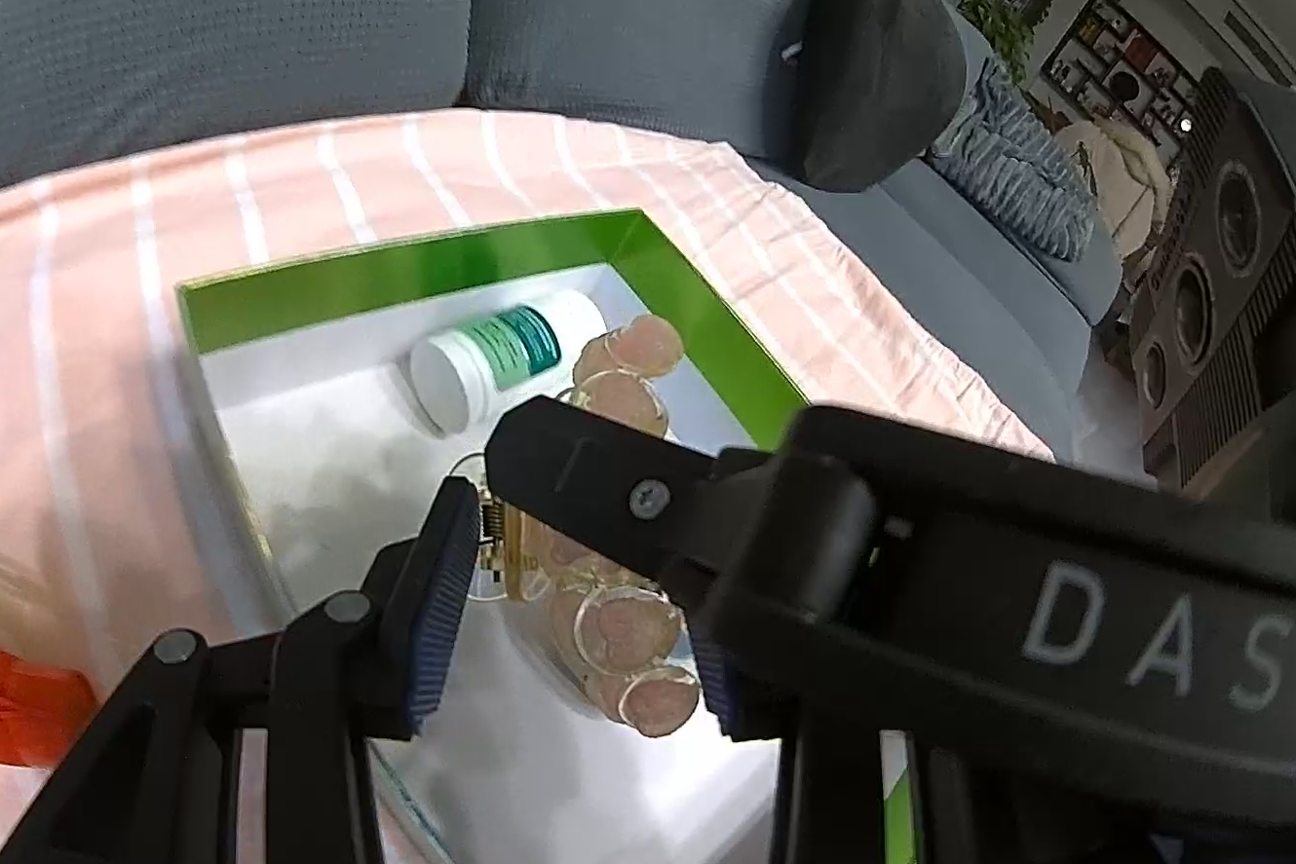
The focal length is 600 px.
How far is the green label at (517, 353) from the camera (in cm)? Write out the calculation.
Actual size ≈ 2.8 cm
Edges: (499, 314), (529, 378)
Size in the image = √((529 - 499)² + (378 - 314)²) = 71 px
Depth = focal length × actual size / size in the image = 600 × 2.8 / 71 = 23.7 cm
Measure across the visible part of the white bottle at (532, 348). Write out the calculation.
Actual size ≈ 8.5 cm
Edges: (417, 396), (603, 320)
Size in the image = √((603 - 417)² + (396 - 320)²) = 201 px
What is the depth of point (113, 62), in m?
0.19
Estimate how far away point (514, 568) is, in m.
0.13
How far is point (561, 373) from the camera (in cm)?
24.3
